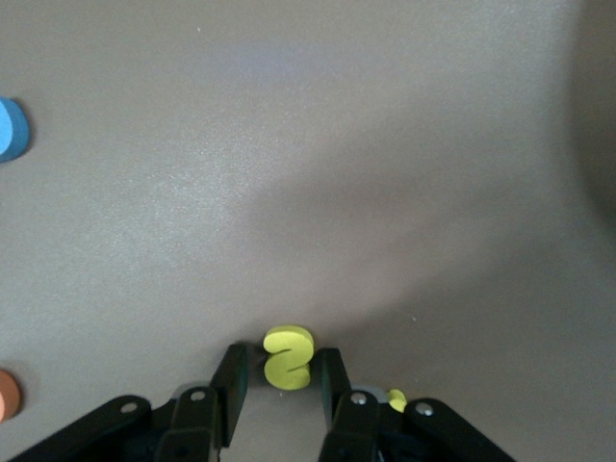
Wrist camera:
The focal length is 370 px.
**Please report the distance between the lens and the spot at (386, 183). I need it in meters. Tell me briefly.**
0.147 meters or so.

**how far away is the spot at (382, 369) from the camera in this shot
I need it in meters. Answer in a sentence.**
Its depth is about 0.155 meters.

**Depth reading at the spot at (464, 340) in meters? Tell me briefly.**
Roughly 0.151 meters.

**how far is it the spot at (464, 340) to the spot at (41, 237)
I need it in meters. Answer in a sentence.**
It comes to 0.182 meters.

**How far does the spot at (572, 73) lie from the point of view of this shot in meters? Answer in a sentence.**
The depth is 0.138 meters.

**Please determine how far apart the spot at (587, 141) and the spot at (572, 73) are. I need it in meters. Tell me briefly.**
Around 0.026 meters.

